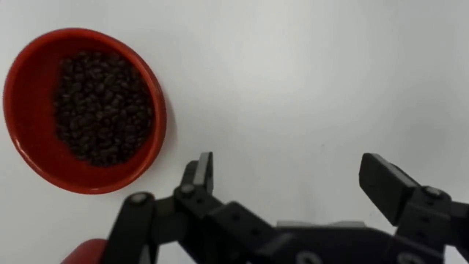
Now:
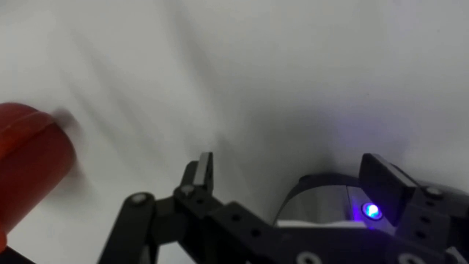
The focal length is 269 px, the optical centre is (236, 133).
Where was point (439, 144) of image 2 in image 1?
out of view
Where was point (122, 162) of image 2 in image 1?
out of view
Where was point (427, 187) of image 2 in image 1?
on the gripper
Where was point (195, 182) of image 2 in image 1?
on the gripper
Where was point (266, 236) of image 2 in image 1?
on the gripper
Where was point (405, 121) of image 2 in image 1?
out of view
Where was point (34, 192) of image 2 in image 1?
out of view
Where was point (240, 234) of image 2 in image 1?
on the gripper
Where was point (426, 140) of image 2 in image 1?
out of view
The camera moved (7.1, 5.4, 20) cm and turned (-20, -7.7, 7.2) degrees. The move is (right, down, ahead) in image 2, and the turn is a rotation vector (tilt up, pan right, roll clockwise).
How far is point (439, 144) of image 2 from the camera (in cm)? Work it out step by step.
Same point in image 1: out of view, so can't triangulate
Depth by eye ≈ 17.9 cm
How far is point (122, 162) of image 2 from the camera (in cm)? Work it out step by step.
Same point in image 1: out of view, so can't triangulate
Depth by eye ≈ 24.5 cm
